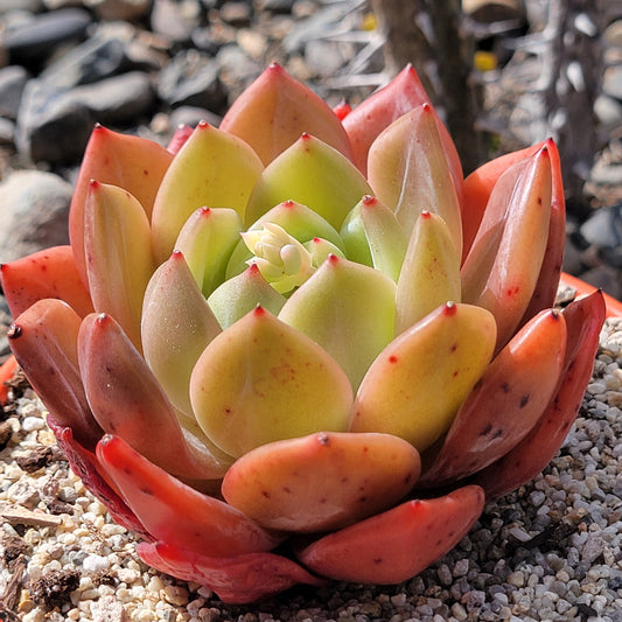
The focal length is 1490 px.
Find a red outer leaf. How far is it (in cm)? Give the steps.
Position in the image: (557, 409)
Edges: (494, 497), (603, 301)
Span in pixels = √((603 - 494)² + (497 - 301)²) = 224 px
True span ≈ 3.6 cm
Distance from the camera = focal length × true span / span in pixels = 1490 × 3.6 / 224 = 23.9 cm
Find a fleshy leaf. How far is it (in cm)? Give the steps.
Position in the image: (510, 244)
Edges: (498, 347), (543, 148)
Span in pixels = √((543 - 498)² + (347 - 148)²) = 204 px
True span ≈ 3.2 cm
Distance from the camera = focal length × true span / span in pixels = 1490 × 3.2 / 204 = 23.4 cm
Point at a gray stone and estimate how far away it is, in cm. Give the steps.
Position in the image: (88, 63)
Edges: (41, 78), (125, 47)
Span in pixels = √((125 - 41)² + (78 - 47)²) = 90 px
True span ≈ 3.7 cm
Distance from the camera = focal length × true span / span in pixels = 1490 × 3.7 / 90 = 61.3 cm
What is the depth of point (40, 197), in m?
0.457
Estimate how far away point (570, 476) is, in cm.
26.7
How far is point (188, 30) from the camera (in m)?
0.661
